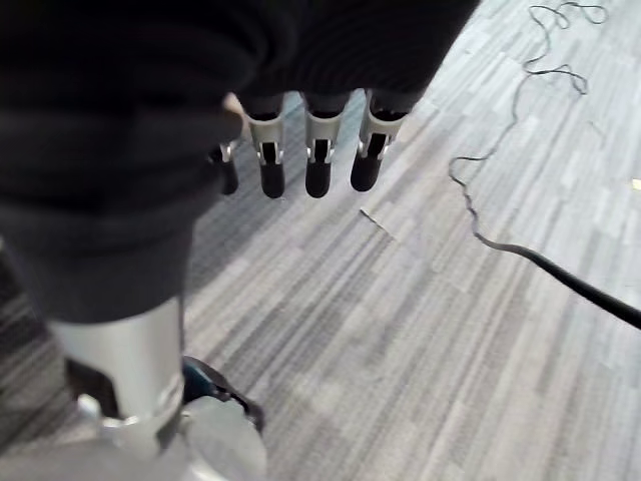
How far away from the viewer does the spot at (451, 373) sit?
(A) 673 mm
(B) 320 mm
-> A
How much further away from here is the spot at (331, 142) than the spot at (102, 400)?
(A) 42 mm
(B) 63 mm
(C) 93 mm
-> C
Need to know how much deeper the spot at (541, 239) is than the spot at (239, 358).
(A) 616 mm
(B) 283 mm
-> B
Depth estimate for the spot at (231, 338), please.
(A) 1135 mm
(B) 4091 mm
(C) 2154 mm
(D) 598 mm
-> D
What's the depth to the spot at (543, 152)?
(A) 1019 mm
(B) 1544 mm
(C) 673 mm
-> A
